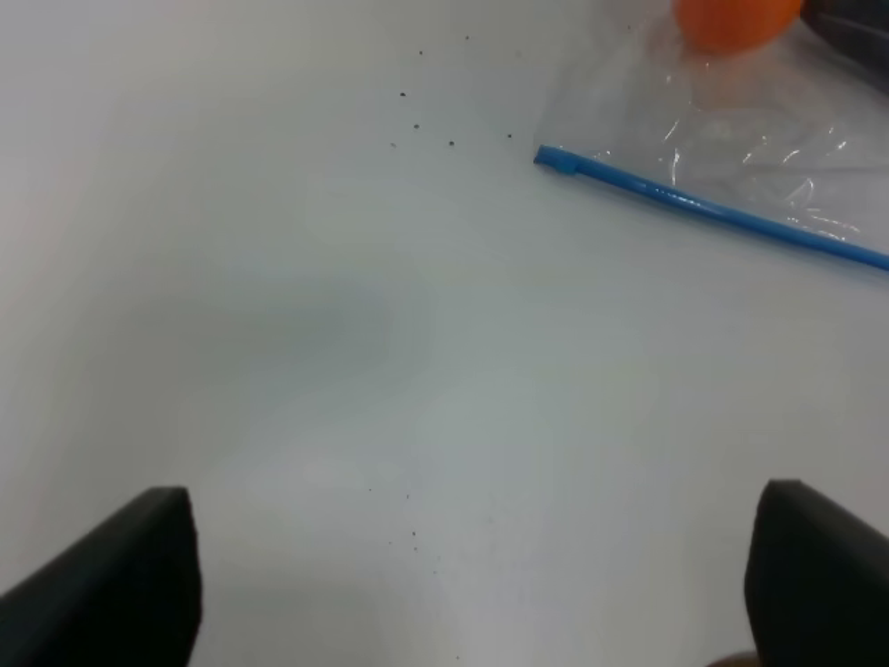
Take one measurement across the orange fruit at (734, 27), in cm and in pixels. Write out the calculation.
Actual span ≈ 6.6 cm
Opposite edges: (679, 27), (788, 27)
Span in the image = 788 − 679 = 109 px
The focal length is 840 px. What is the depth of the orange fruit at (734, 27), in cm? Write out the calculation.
Distance from the camera = focal length × actual span ÷ span in the image = 840 × 6.6 ÷ 109 = 50.9 cm
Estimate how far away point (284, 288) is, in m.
0.449
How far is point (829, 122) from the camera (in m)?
0.511
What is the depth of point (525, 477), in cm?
38.4
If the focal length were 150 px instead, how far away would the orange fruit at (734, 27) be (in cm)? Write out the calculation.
Distance from the camera = focal length × actual span ÷ span in the image = 150 × 6.6 ÷ 109 = 9.1 cm
